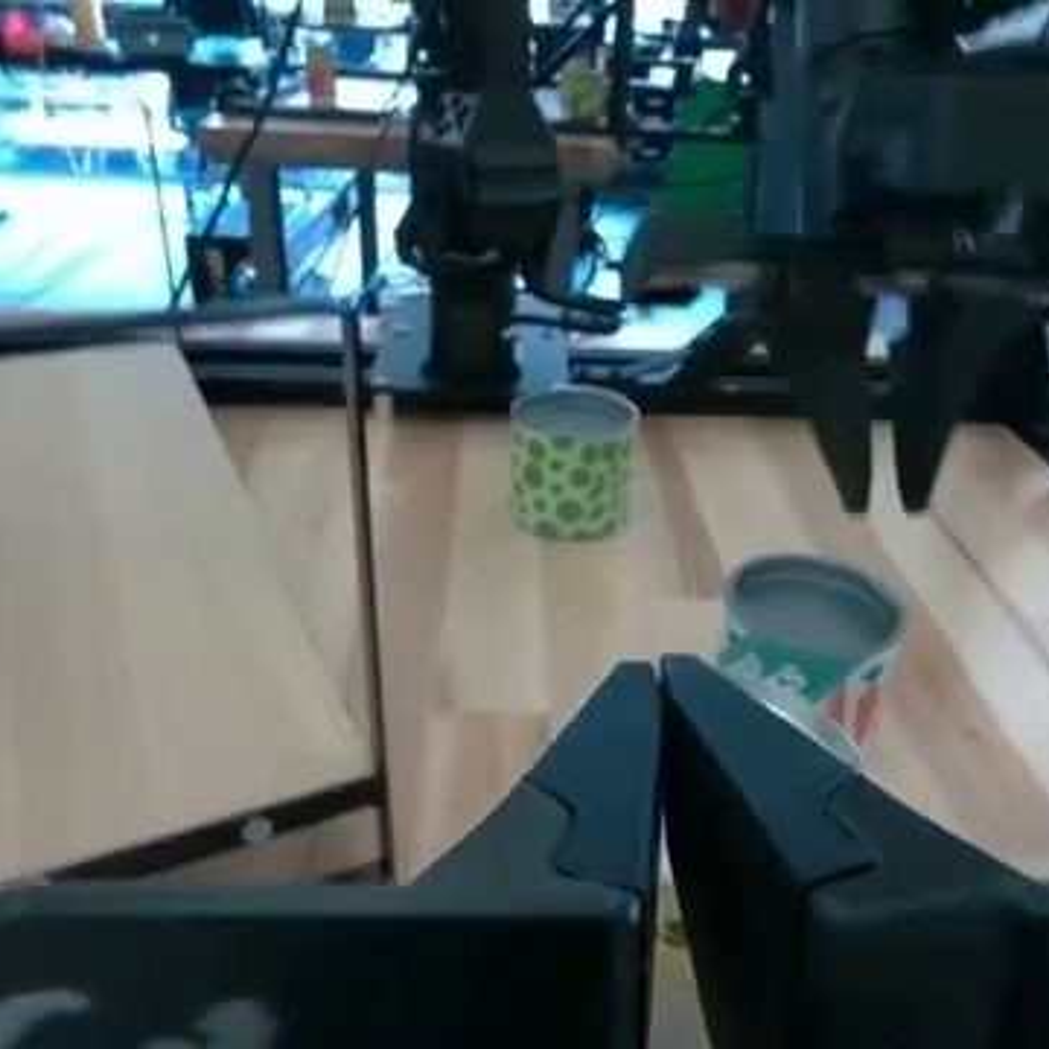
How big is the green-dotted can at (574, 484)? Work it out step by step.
Physical size ≈ 7.9 cm
Edges: (574, 389), (574, 540)
Size in pixels = 540 − 389 = 151 px
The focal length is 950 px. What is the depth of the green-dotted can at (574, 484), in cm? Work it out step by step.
Depth = focal length × physical size ÷ size in pixels = 950 × 7.9 ÷ 151 = 49.7 cm
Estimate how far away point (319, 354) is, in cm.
64.2
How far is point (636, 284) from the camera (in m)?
0.324
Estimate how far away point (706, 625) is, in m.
0.418
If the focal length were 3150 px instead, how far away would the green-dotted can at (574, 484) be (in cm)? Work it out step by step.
Depth = focal length × physical size ÷ size in pixels = 3150 × 7.9 ÷ 151 = 164.8 cm
